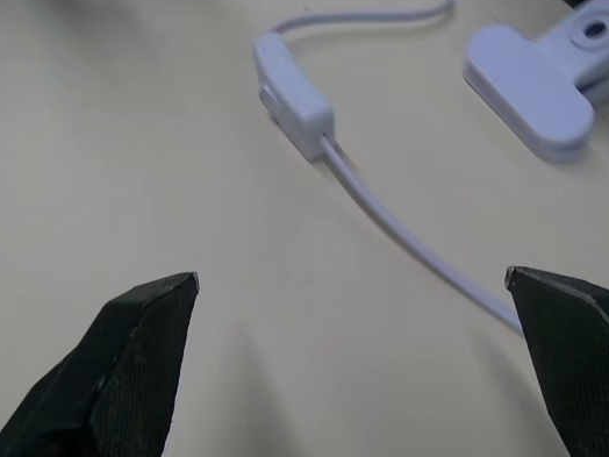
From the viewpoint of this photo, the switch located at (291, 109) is 18.3cm away.
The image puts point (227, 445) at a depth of 12.9cm.
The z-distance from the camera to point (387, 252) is 17.3cm.
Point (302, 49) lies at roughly 23.6cm from the camera.
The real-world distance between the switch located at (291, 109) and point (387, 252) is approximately 6.8cm.
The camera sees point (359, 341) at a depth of 15.2cm.
